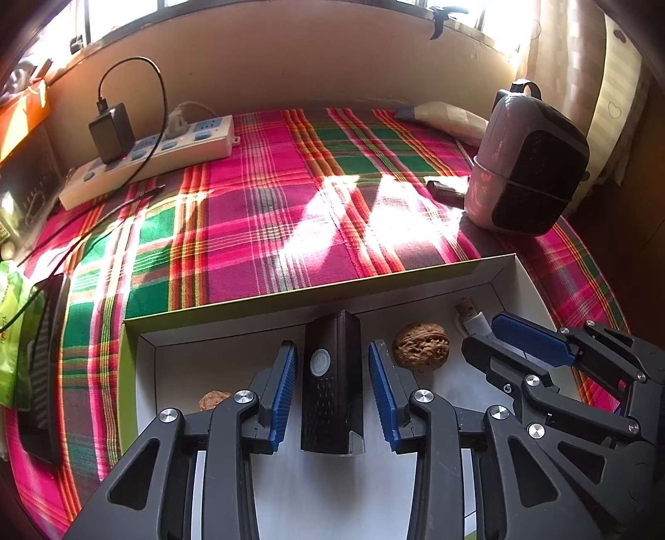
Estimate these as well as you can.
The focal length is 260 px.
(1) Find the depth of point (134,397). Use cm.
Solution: 8.7 cm
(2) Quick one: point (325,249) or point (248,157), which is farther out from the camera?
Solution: point (248,157)
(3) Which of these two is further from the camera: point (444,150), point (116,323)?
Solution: point (444,150)
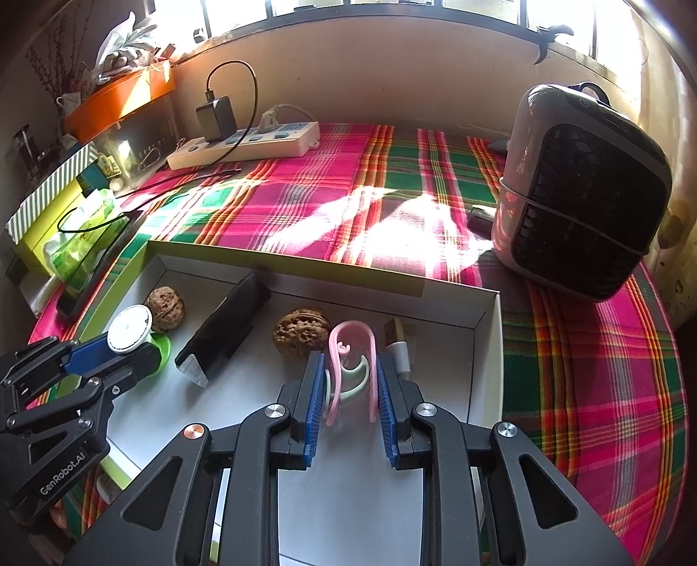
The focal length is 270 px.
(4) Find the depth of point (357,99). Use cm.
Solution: 35.9 cm
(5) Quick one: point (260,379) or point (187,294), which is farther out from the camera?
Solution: point (187,294)
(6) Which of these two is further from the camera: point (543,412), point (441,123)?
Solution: point (441,123)
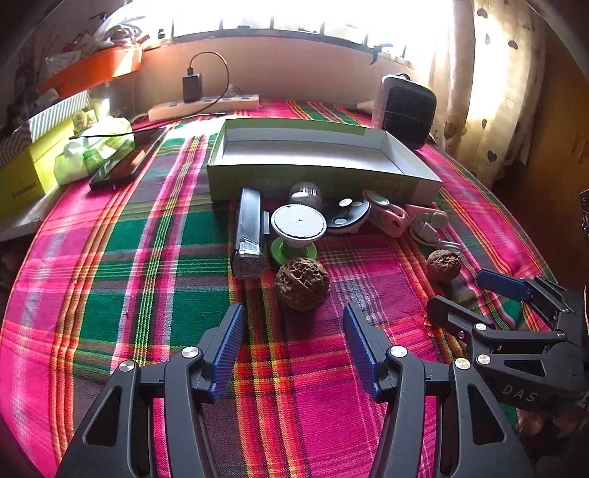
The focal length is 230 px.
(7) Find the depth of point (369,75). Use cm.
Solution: 50.9 cm
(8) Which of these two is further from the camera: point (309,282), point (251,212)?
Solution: point (251,212)
